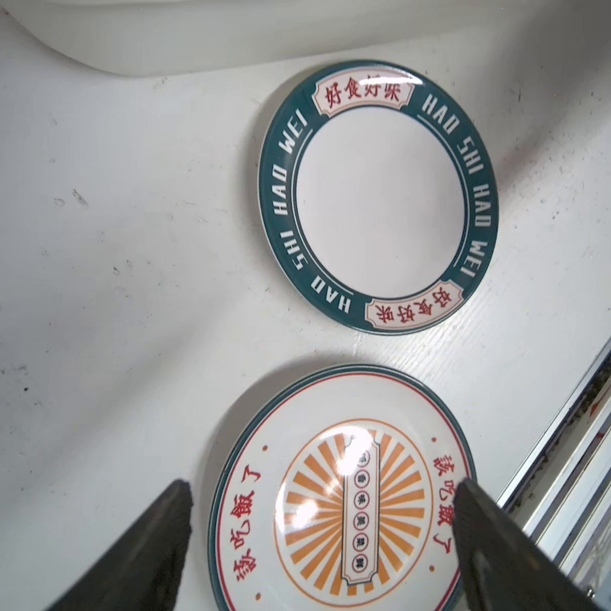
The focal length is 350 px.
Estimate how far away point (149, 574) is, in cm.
7.2
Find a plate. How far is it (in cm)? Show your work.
Pixel: (376, 174)
Endpoints: (378, 62), (378, 333)
Size in pixels = 333 - 62 = 271 px
Actual size ≈ 17.7 cm
Distance = focal length × actual size / size in pixels = 350 × 17.7 / 271 = 22.9 cm
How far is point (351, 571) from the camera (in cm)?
22.6
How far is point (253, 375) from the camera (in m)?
0.222
